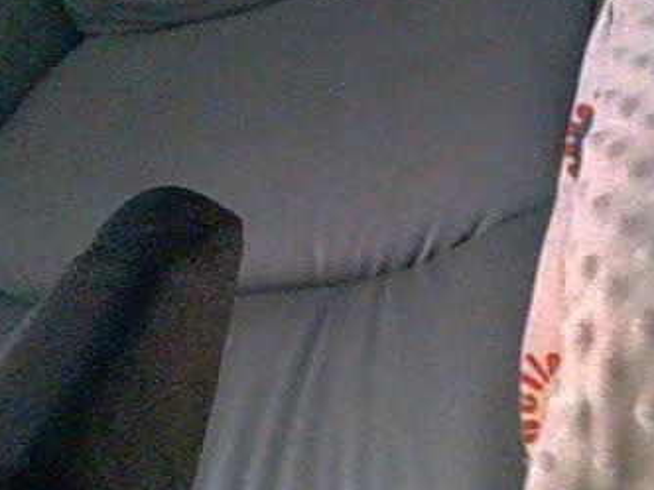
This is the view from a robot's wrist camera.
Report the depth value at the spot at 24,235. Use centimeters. It's 63 centimeters away.
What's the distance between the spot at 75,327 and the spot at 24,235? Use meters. Around 0.59 meters, point to point.
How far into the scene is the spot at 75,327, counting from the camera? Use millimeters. It's roughly 74 millimeters from the lens.
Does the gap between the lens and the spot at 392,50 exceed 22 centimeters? yes
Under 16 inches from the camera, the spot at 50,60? no
